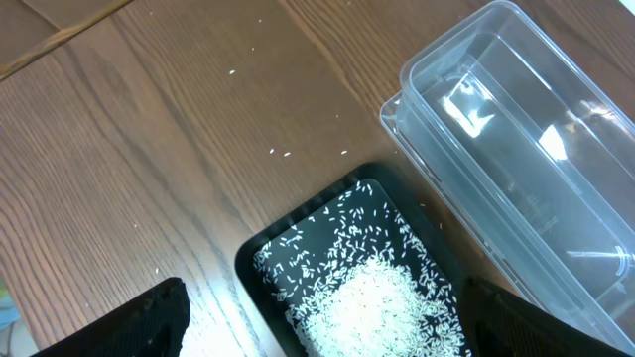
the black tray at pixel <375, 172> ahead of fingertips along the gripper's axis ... 26.8 centimeters
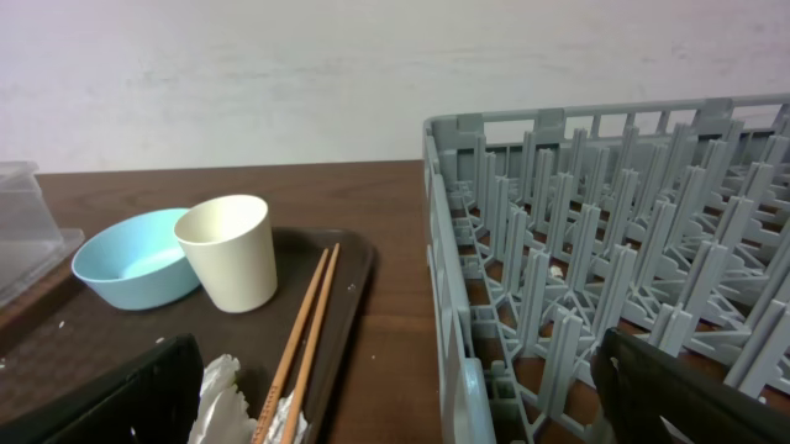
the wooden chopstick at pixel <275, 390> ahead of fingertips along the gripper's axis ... 12.7 centimeters
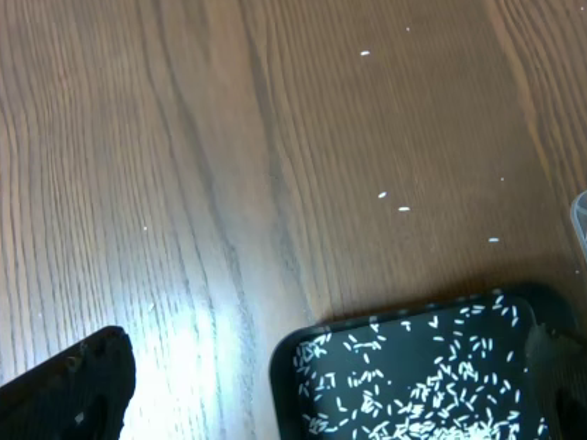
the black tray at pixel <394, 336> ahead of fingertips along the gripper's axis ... 16.6 centimeters
